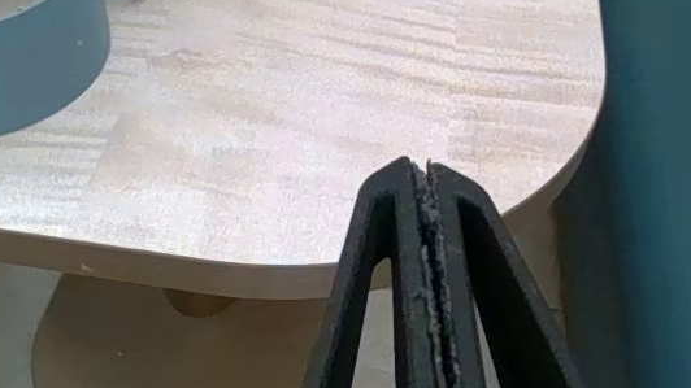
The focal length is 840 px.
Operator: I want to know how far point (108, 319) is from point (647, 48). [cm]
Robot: 76.4
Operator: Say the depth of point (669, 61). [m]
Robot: 0.820
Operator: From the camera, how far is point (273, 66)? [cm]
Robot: 34.9
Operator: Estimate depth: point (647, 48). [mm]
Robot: 834
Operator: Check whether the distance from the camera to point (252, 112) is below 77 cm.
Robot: Yes.
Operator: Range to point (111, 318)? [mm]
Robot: 1141
